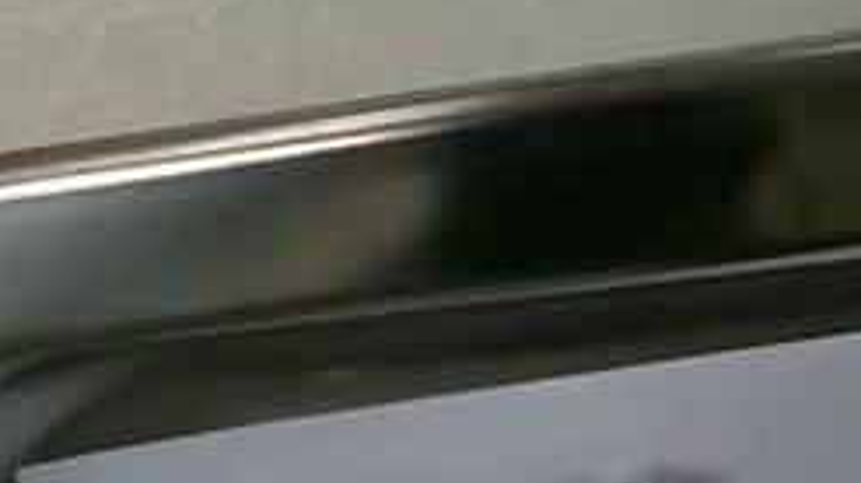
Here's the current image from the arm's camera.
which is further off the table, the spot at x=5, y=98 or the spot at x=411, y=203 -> the spot at x=411, y=203
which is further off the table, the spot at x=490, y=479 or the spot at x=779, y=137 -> the spot at x=779, y=137
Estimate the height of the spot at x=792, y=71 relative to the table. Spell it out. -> three centimetres
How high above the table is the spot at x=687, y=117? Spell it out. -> three centimetres
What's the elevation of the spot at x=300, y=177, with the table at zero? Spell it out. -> three centimetres
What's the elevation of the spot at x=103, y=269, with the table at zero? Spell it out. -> three centimetres
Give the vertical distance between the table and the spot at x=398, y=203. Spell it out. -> three centimetres
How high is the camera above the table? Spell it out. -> eleven centimetres
